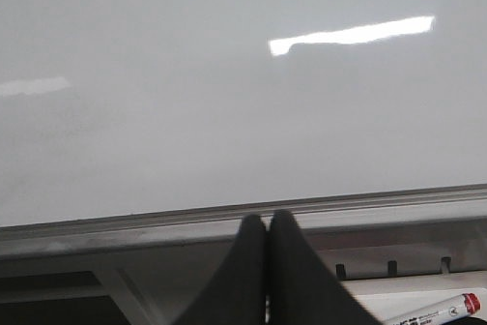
Input: Is the straight-line separation between the white tray at [420, 299] and the gripper's fingertips more than 20 cm?
Output: Yes
Input: which way should the gripper go, right or left, to line up with the red-capped marker at [435, 315]?
Output: right
